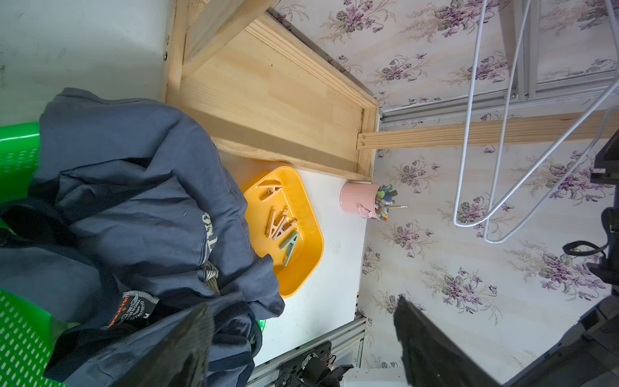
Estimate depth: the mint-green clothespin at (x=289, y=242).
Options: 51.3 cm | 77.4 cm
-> 51.3 cm
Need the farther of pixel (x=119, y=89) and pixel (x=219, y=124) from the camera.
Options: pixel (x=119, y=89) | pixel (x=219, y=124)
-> pixel (x=219, y=124)
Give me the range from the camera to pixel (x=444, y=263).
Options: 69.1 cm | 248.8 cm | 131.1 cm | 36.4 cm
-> 69.1 cm
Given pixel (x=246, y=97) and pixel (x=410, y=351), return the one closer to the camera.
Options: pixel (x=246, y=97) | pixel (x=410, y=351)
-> pixel (x=410, y=351)
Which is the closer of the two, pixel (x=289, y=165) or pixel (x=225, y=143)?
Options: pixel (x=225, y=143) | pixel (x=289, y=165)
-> pixel (x=225, y=143)
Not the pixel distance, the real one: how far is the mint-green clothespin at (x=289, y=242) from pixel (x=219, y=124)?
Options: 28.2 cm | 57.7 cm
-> 28.2 cm
